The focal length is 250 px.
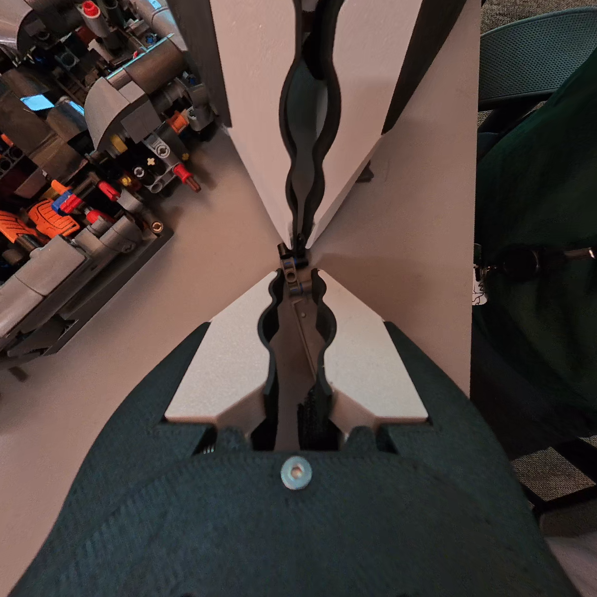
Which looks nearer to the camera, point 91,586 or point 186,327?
point 91,586

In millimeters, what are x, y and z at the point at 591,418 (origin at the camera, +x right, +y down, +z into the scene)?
(350, 144, 299)

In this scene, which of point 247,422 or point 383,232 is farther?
point 383,232

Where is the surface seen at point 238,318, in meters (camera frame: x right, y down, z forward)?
(-0.023, 0.008, 0.096)

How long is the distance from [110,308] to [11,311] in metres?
0.046

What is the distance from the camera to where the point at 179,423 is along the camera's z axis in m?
0.062

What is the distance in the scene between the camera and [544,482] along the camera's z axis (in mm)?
918

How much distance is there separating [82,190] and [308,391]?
15.6 cm

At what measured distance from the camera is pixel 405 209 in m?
0.157

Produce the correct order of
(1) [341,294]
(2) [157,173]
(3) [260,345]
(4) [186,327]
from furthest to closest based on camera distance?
(4) [186,327] → (2) [157,173] → (1) [341,294] → (3) [260,345]

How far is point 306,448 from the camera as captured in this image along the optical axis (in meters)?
0.148

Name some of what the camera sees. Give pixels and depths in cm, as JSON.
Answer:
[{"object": "big lego model", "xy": [97, 161], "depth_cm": 11.2}, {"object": "table", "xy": [210, 258], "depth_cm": 15.3}]

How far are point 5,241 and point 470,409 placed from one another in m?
0.216

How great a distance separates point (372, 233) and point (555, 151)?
0.613ft

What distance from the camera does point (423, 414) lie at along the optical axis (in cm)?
6.3

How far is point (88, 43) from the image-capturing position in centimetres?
13.0

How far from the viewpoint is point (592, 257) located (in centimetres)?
17.9

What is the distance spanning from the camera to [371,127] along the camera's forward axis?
9.5cm
